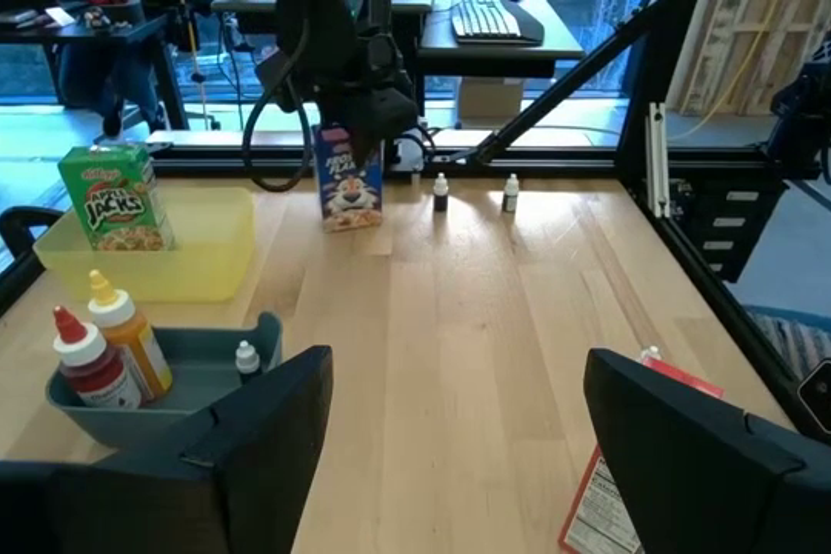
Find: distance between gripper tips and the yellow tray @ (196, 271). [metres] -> 0.446 m
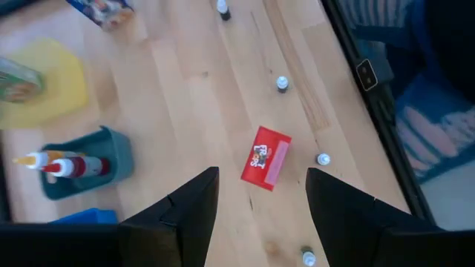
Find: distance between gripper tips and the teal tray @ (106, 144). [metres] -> 0.449 m
